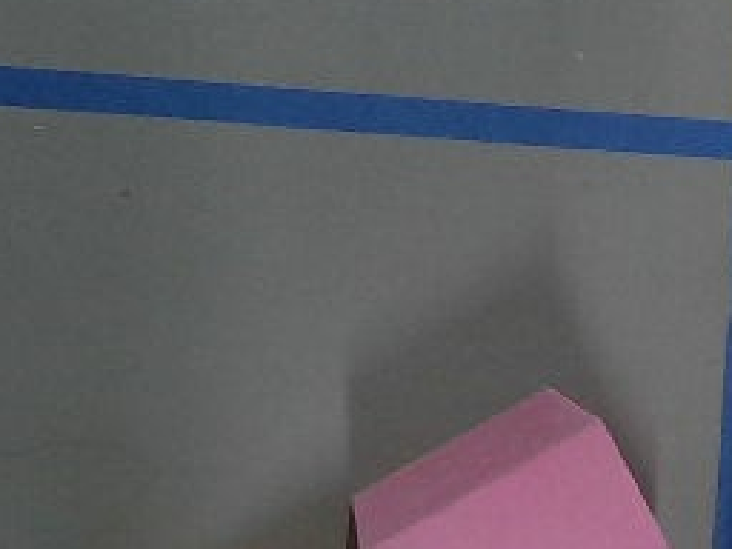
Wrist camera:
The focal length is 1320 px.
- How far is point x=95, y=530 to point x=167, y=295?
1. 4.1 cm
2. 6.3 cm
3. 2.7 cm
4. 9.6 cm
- 2
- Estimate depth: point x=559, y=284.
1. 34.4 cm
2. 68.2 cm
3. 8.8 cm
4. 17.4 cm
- 1
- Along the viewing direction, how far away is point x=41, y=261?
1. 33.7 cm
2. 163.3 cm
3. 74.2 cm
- 1
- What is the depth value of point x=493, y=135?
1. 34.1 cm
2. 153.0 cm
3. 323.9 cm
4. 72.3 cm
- 1
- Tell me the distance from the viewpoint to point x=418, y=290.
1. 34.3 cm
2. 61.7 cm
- 1
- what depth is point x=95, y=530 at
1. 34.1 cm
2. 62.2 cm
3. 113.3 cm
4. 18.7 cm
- 1
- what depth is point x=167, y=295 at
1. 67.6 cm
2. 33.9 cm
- 2
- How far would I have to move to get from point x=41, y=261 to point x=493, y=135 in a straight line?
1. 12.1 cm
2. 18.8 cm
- 1
